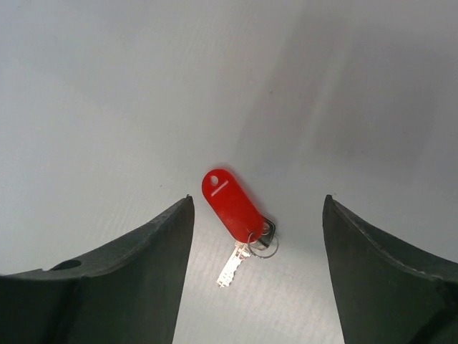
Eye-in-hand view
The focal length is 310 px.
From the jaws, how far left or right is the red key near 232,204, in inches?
left: 0.6 in

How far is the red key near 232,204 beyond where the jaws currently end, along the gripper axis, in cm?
1.7 cm

